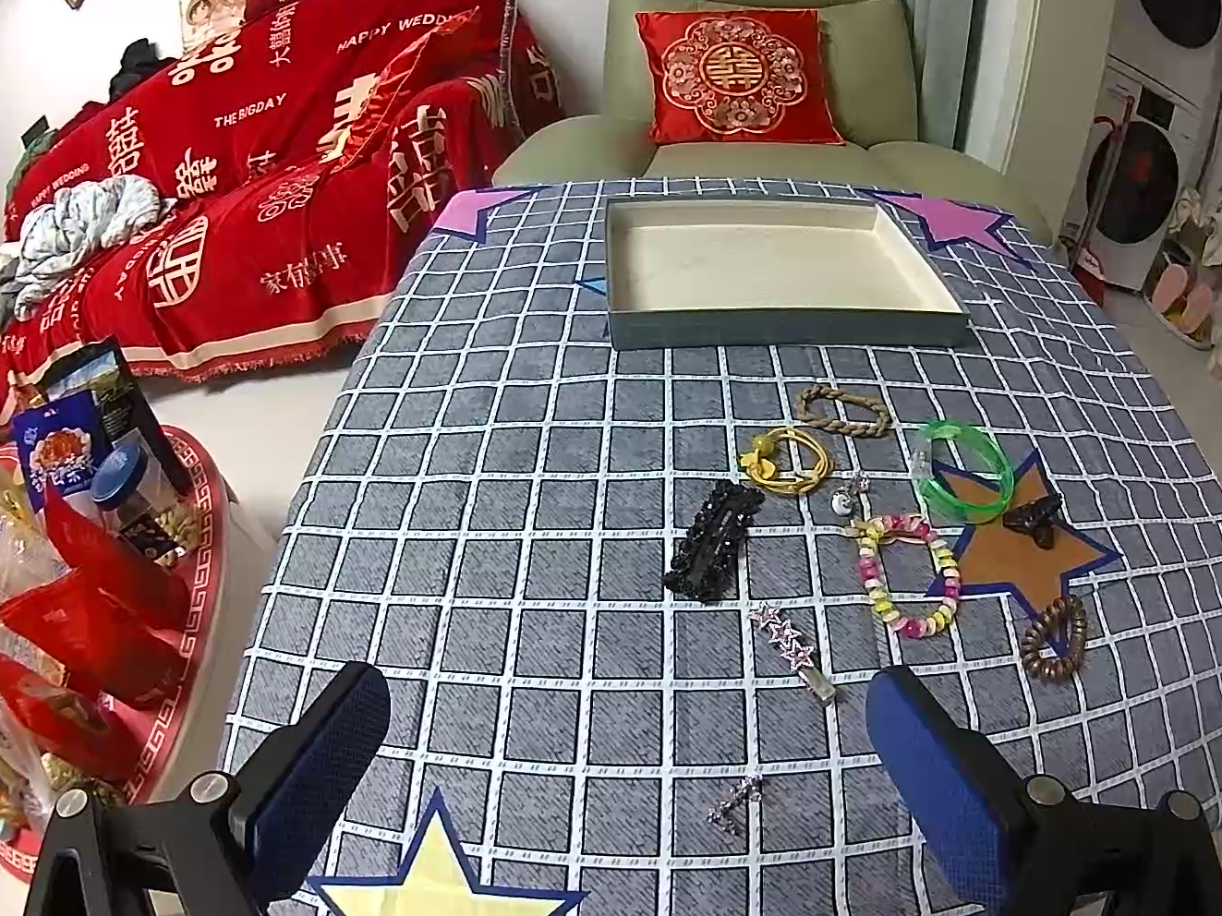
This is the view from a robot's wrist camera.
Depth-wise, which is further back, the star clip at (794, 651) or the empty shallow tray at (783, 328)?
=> empty shallow tray
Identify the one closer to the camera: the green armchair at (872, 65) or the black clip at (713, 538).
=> black clip
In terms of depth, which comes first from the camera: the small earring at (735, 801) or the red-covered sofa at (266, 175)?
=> small earring
